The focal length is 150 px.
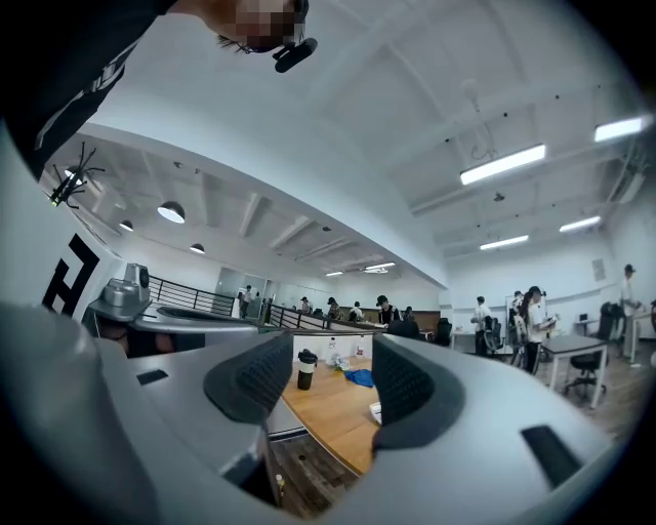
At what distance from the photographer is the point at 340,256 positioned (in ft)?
19.002

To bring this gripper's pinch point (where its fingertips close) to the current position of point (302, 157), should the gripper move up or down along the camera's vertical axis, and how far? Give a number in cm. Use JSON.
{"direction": "up", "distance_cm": 116.3}

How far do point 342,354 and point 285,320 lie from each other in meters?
3.850

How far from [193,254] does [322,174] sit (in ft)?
17.945

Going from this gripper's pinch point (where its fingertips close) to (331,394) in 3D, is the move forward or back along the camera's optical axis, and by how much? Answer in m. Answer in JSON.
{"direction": "forward", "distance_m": 0.534}

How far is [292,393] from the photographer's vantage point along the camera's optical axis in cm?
59.5

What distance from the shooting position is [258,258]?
5.618 m

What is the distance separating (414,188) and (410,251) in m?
1.236

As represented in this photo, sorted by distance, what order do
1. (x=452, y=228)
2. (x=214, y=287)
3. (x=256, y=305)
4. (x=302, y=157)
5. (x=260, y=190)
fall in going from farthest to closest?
(x=256, y=305)
(x=214, y=287)
(x=452, y=228)
(x=302, y=157)
(x=260, y=190)

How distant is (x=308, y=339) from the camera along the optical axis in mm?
1122

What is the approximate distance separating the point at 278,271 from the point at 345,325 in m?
3.928

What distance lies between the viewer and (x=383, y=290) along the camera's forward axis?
5.596m

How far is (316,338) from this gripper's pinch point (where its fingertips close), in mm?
1220

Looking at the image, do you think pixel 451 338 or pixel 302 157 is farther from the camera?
pixel 451 338

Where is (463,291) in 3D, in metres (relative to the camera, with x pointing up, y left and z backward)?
(-0.938, -3.846, -3.595)

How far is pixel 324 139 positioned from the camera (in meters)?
1.757

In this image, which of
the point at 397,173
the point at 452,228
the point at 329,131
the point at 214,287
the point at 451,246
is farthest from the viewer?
the point at 214,287

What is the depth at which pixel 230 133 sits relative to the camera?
1012 millimetres

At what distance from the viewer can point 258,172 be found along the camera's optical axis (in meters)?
1.155

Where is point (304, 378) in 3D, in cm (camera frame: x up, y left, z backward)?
(-60.5, 12.8, -66.3)

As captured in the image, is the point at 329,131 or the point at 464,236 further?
the point at 464,236

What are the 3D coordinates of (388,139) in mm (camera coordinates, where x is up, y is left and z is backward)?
(1763, -866, -1872)

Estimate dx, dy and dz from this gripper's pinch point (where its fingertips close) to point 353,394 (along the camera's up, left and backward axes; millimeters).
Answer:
(-656, -126, -549)

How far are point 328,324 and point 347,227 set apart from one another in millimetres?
2268

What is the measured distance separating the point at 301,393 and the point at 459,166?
342.9 cm

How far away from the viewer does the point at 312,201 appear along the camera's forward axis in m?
1.464

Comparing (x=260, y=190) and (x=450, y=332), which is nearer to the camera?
(x=260, y=190)
